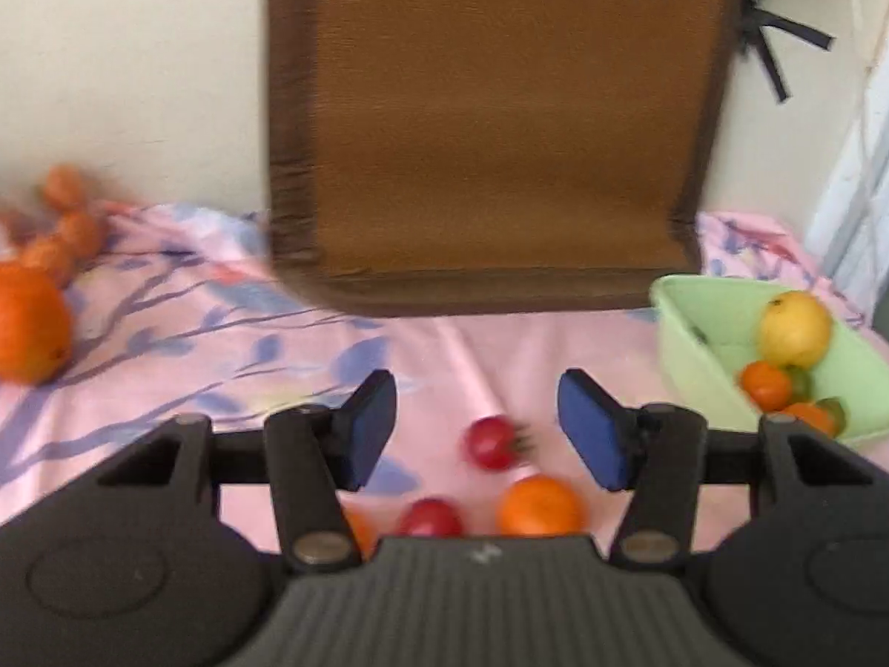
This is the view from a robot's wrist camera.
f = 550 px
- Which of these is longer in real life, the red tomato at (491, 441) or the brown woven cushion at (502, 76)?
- The brown woven cushion
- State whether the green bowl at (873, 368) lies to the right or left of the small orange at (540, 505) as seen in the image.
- Right
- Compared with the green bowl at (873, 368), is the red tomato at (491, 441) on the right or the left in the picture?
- Left
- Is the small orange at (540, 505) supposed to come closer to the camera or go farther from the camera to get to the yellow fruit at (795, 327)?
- Farther
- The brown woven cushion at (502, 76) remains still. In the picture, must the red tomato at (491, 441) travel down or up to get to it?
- Up
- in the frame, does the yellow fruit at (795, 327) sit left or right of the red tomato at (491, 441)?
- Right
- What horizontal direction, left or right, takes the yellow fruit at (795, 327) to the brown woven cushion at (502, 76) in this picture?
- Left
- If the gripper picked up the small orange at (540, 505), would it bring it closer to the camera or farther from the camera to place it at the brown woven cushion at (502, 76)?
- Farther
